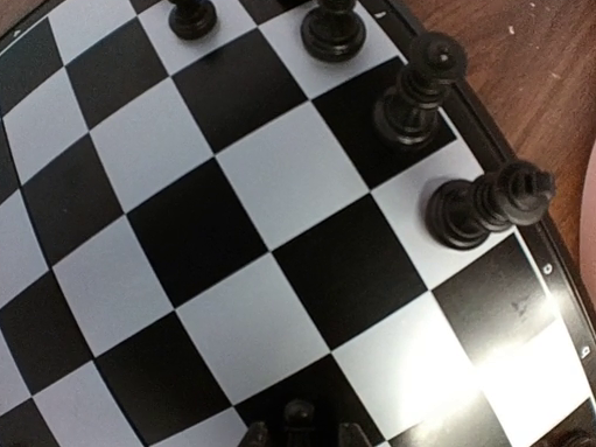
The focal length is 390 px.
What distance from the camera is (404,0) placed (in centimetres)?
13.1

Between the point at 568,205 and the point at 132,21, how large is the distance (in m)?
0.168

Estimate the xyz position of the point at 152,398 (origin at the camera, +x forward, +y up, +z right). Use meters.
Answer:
(0.102, -0.051, -0.043)

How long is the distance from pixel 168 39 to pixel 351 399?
0.406 ft

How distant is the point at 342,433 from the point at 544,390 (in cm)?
6.7

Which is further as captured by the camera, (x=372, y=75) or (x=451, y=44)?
(x=372, y=75)

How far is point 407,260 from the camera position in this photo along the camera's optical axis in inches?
4.07

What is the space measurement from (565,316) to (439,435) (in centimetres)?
5.3

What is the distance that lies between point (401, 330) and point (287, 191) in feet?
0.161

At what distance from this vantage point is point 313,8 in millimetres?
114

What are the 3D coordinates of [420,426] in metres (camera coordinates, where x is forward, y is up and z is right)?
(0.098, -0.057, 0.035)

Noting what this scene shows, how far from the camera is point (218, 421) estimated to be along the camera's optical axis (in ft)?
0.329

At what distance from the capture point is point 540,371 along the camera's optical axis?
0.321 feet

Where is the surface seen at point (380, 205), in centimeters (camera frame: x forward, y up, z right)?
(10.5, 0.5, 2.3)

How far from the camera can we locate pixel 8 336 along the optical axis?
106 millimetres

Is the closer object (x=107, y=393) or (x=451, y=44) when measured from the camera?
(x=451, y=44)

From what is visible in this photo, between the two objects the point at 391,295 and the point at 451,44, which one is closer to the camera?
the point at 451,44

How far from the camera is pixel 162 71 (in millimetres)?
113

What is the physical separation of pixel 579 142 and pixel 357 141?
9.2 cm

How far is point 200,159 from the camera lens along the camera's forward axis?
0.109 meters

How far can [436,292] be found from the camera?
4.02 inches
